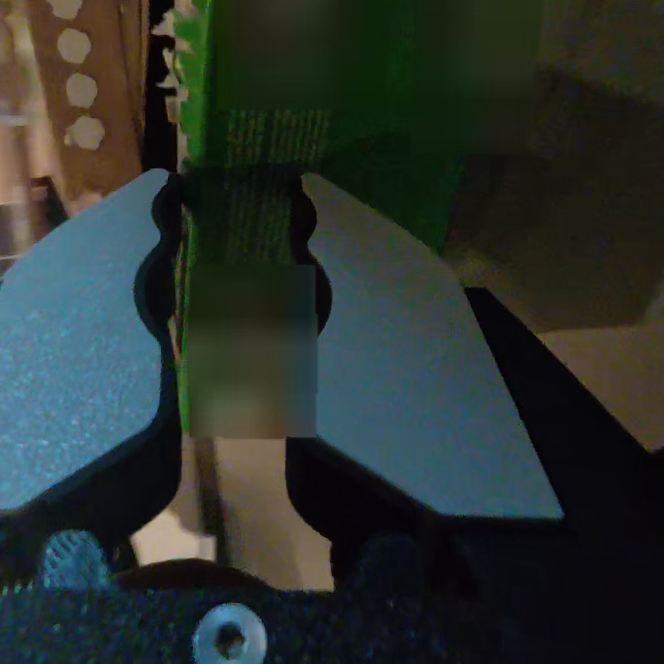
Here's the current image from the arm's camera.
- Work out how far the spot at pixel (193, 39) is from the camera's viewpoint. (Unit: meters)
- 0.103 meters
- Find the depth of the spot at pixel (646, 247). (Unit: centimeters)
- 14.5 centimeters
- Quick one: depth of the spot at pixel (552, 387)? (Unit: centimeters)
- 8.5 centimeters
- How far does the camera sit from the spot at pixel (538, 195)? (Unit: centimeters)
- 16.3 centimeters
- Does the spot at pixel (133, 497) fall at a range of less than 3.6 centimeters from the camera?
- no
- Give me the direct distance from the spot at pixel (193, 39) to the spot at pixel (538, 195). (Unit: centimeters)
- 9.9 centimeters
